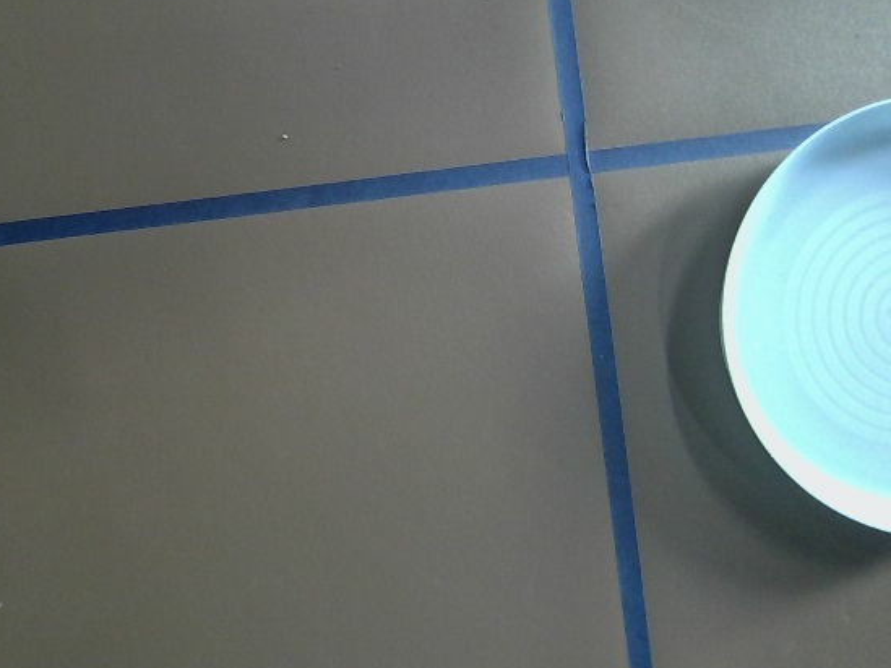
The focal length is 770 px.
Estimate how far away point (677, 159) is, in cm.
34.3
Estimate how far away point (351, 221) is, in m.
0.344
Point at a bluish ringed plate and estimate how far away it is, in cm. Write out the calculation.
Position in the image: (826, 326)
Edges: (804, 141), (804, 490)
Apparent span = 490 - 141 = 349 px
Physical span ≈ 14.9 cm
Distance = focal length * physical span / apparent span = 770 * 14.9 / 349 = 32.9 cm
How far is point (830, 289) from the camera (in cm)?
33.8
